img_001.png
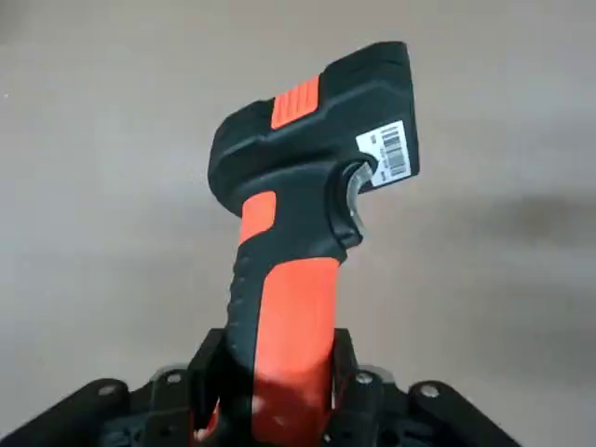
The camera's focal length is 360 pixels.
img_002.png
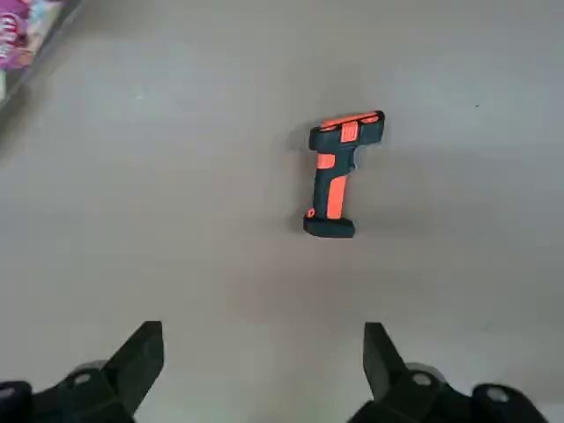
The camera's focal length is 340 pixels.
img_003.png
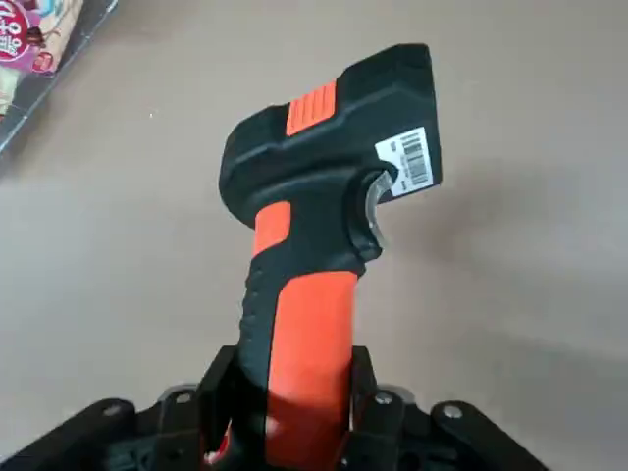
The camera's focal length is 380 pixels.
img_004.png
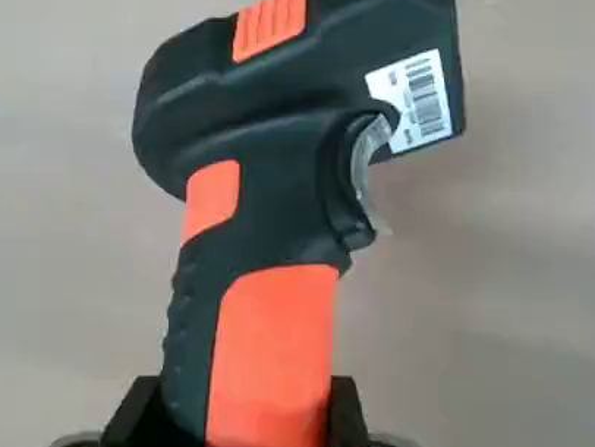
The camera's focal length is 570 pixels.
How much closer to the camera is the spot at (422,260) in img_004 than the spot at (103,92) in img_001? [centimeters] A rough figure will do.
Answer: 20 cm
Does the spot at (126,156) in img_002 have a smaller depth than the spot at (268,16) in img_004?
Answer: no
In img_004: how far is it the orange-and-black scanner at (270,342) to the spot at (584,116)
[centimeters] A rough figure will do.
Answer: approx. 24 cm
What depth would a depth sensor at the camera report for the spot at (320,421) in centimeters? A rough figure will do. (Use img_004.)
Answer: approx. 12 cm
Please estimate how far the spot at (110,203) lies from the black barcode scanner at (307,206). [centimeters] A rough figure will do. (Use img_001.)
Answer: approx. 47 cm
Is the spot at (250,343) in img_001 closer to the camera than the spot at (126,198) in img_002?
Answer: yes
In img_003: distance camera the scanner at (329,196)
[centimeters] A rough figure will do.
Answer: approx. 14 cm
